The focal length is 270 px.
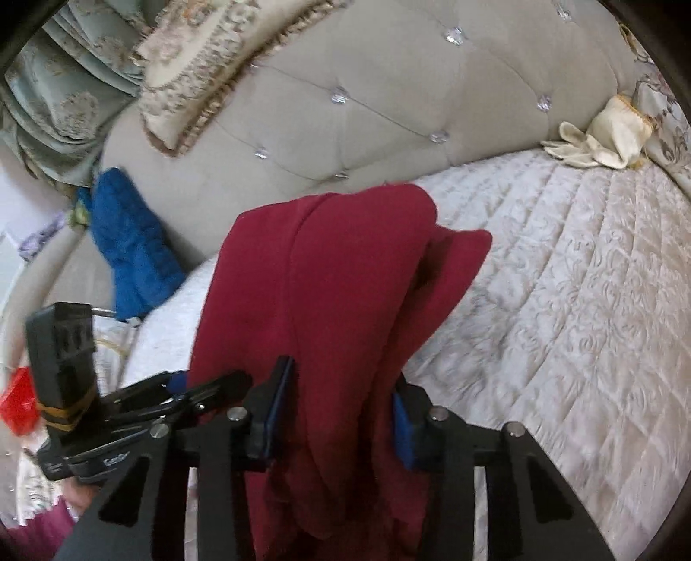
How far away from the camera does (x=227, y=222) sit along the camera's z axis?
520 millimetres

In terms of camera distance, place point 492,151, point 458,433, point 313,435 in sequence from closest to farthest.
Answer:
point 458,433, point 313,435, point 492,151

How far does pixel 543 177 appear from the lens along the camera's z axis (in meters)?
0.184

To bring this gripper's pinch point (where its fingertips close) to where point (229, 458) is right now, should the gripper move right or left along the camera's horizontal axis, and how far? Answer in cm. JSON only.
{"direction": "left", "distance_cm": 2.9}

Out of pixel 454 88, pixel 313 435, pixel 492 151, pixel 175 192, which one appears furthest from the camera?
pixel 175 192

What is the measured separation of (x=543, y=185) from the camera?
17.9cm

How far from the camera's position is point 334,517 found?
91mm

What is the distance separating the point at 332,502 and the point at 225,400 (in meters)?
0.092

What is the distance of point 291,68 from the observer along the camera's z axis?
0.241m

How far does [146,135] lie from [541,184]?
0.654 meters

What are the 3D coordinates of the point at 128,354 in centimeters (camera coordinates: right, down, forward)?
(-66.2, 19.2, 64.5)

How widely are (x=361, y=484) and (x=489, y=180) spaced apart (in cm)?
29.2

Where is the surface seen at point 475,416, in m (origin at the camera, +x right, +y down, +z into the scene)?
(0.083, 0.071, 0.127)

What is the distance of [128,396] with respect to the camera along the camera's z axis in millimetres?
150

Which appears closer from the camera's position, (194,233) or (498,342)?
(498,342)

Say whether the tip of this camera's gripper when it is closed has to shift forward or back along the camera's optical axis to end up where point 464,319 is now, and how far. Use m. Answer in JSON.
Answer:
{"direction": "forward", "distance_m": 0.038}

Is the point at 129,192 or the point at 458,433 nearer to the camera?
the point at 458,433

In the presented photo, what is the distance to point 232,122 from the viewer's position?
33.3cm

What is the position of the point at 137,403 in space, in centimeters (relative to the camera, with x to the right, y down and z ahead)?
(-15.6, 8.7, 15.5)

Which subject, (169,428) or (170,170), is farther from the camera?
(170,170)

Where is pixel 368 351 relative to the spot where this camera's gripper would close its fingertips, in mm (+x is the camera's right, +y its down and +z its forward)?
(12, -15, -33)

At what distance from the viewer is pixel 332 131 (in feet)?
0.956

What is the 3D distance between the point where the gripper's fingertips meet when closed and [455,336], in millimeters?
89

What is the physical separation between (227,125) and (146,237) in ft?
1.384

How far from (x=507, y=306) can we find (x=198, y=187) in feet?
1.829

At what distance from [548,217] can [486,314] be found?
11.0cm

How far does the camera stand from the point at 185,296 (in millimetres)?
554
